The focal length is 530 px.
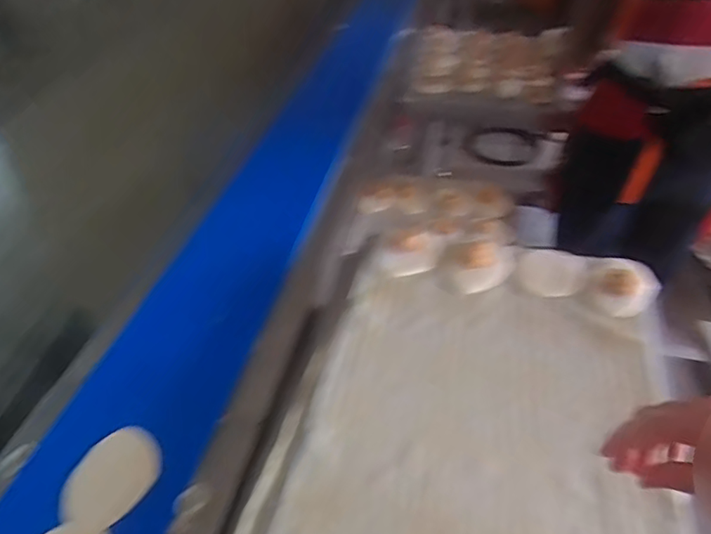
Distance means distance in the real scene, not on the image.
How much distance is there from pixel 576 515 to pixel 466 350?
21.6cm

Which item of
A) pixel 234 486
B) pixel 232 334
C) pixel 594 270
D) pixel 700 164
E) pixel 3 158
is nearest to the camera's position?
pixel 234 486

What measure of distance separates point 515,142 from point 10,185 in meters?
2.234

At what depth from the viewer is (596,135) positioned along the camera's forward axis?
3.723 feet

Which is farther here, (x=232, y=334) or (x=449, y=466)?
(x=232, y=334)

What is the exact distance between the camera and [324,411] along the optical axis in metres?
0.585

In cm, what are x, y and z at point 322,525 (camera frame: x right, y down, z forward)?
(-3.1, 24.2, 49.3)

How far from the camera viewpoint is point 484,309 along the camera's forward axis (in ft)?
2.343

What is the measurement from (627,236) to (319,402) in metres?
1.166

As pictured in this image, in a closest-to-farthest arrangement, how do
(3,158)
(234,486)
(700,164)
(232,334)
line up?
(234,486) < (232,334) < (700,164) < (3,158)

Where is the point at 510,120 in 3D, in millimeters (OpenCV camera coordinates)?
(463, -437, 1573)

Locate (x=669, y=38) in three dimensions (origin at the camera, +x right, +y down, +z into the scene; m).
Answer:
(0.562, -0.410, 0.943)

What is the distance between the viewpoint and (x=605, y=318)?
0.699m

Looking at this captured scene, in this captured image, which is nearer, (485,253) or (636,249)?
(485,253)

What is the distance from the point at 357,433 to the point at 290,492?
94 mm

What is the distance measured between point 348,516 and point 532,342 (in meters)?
0.324

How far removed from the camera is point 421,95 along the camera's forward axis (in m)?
1.566

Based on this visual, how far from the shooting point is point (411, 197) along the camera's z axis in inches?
51.85

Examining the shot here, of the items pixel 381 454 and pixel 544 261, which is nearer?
pixel 381 454

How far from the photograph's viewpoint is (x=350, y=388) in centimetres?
60.5

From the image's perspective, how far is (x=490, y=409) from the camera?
23.44 inches

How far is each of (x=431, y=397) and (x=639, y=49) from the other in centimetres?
79.9

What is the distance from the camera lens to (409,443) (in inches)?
22.06
